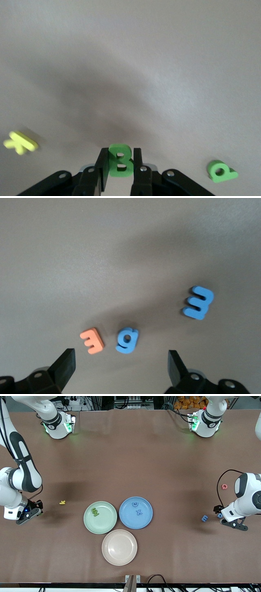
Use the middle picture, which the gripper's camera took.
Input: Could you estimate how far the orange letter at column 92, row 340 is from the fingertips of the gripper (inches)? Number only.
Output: 2.2
